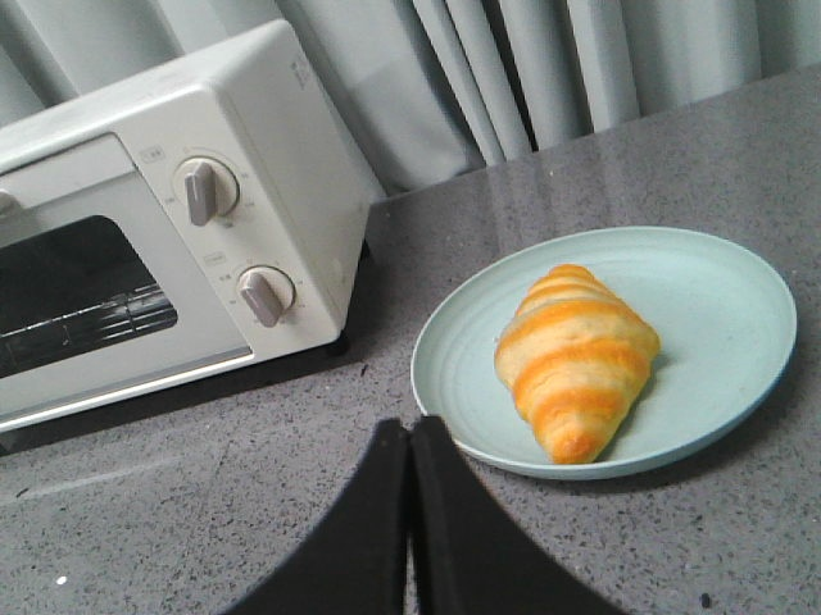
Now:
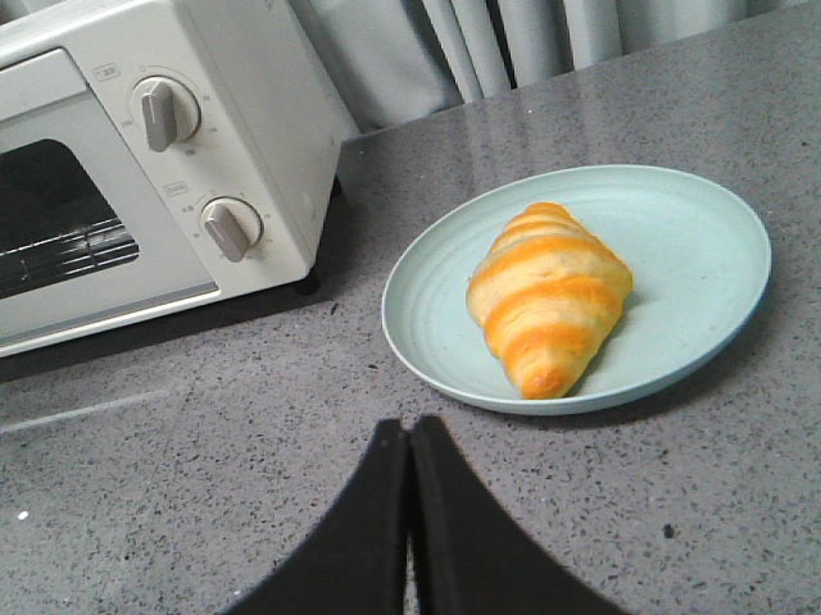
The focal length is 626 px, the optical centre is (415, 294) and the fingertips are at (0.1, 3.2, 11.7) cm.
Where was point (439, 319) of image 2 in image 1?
[468, 382]
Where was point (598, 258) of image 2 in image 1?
[624, 321]
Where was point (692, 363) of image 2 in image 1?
[722, 426]
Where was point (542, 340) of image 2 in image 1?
[571, 403]
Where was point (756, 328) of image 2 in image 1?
[786, 390]
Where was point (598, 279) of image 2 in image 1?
[625, 342]
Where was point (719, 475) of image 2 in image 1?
[755, 542]
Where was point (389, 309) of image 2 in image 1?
[418, 371]
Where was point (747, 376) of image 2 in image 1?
[779, 439]
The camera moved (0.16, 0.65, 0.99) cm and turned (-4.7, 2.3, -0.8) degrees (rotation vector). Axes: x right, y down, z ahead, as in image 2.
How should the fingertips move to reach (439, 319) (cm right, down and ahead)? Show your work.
Same point in image 1: (468, 382)
Lens distortion: small, but there's too little parallax to triangulate reliably
Depth: about 37.2 cm
Right of the camera = (x - centre x) * depth / focal length = (439 - 415) * 37.2 / 626 = 1.4 cm
Down from the camera = (y - centre y) * depth / focal length = (319 - 294) * 37.2 / 626 = 1.5 cm
From the fingertips = (right, down, depth) - fingertips = (1.4, 1.5, 37.2) - (0.1, 3.2, 11.7) = (1.3, -1.7, 25.5) cm
Between the fingers? no
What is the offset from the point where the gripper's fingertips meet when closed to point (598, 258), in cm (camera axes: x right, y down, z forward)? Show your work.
Same point in image 1: (624, 321)
Lens distortion: small
With the camera's turn undone = (624, 321) rotated by (4.7, -2.3, 0.8) degrees = (596, 272)
Disparity in y = 272 - 258 = 14 px
Pixels from centre = 272 - 294 = -22 px
Depth = (focal length * move down - pixels from centre * move ahead) / disparity = (626 * 0.65 - (-22) * 0.99) / 14 = (406.9 - (-21.78)) / 14 = 428.68 / 14 = 30.6 cm
Right of the camera = (x - centre x) * depth / focal length = (598 - 415) * 30.6 / 626 = 8.9 cm
Down from the camera = (y - centre y) * depth / focal length = (258 - 294) * 30.6 / 626 = -1.8 cm
From the fingertips = (right, down, depth) - fingertips = (8.9, -1.8, 30.6) - (0.1, 3.2, 11.7) = (8.8, -5.0, 18.9) cm
Between the fingers? no
